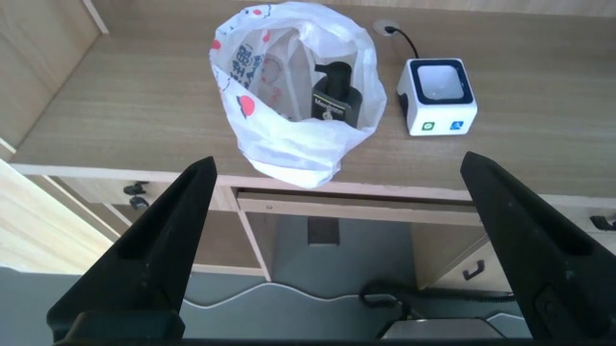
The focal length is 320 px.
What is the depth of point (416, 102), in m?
0.466
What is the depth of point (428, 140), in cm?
50.0
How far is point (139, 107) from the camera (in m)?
0.528
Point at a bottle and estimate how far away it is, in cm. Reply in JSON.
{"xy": [337, 97], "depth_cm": 40.5}
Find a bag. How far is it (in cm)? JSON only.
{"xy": [276, 38], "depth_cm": 58.0}
